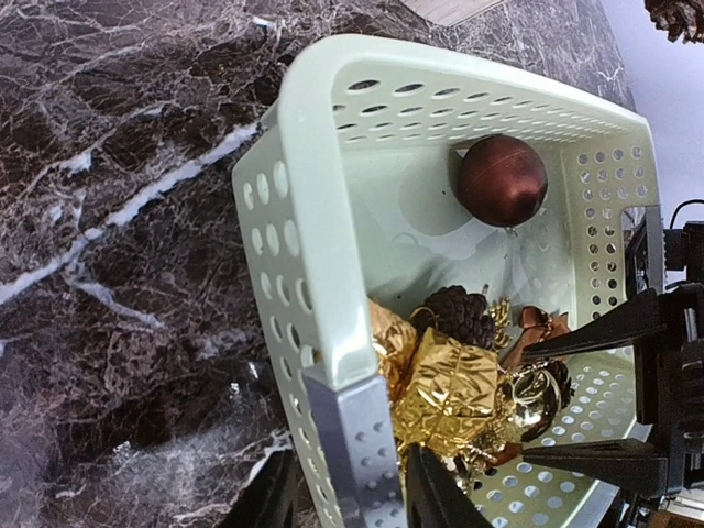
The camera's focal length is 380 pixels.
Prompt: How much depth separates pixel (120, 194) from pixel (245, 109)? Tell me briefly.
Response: About 0.9 in.

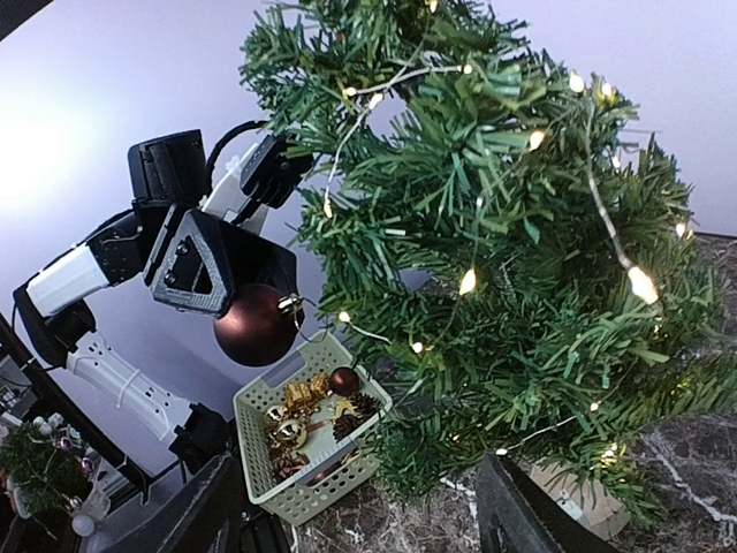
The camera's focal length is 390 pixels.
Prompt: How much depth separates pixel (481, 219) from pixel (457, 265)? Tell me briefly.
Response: About 1.9 in.

